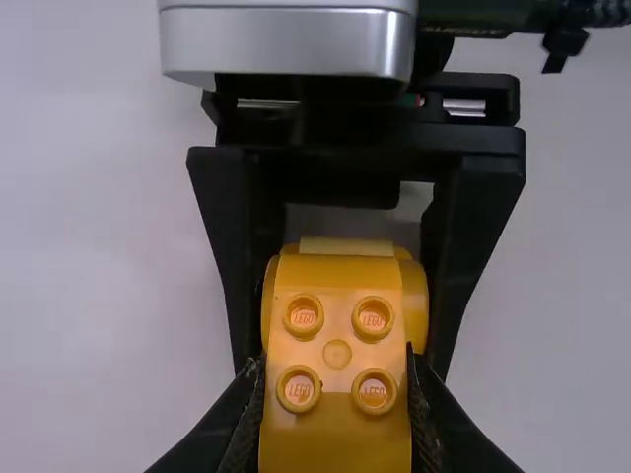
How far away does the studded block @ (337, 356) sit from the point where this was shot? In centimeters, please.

I'd say 9.2 cm.

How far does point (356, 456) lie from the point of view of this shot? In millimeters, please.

Depth: 84 mm.

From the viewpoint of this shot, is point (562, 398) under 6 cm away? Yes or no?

No

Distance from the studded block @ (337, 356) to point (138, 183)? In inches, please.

I'd say 6.1 in.

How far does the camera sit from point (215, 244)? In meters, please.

Roughly 0.123 m.

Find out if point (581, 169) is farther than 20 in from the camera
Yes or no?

No

